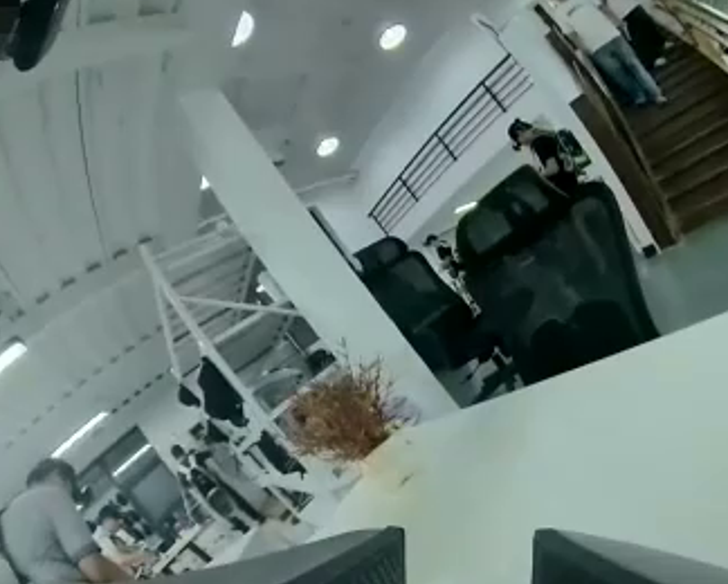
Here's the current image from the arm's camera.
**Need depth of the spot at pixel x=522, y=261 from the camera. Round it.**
85 cm

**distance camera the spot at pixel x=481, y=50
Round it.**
523 cm

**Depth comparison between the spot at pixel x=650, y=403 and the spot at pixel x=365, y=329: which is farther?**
The spot at pixel x=365, y=329

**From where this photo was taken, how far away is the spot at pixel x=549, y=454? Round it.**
31 cm

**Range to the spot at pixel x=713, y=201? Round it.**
151 cm

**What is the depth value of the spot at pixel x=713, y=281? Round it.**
105 cm

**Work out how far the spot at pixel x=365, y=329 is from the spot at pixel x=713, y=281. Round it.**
167 cm

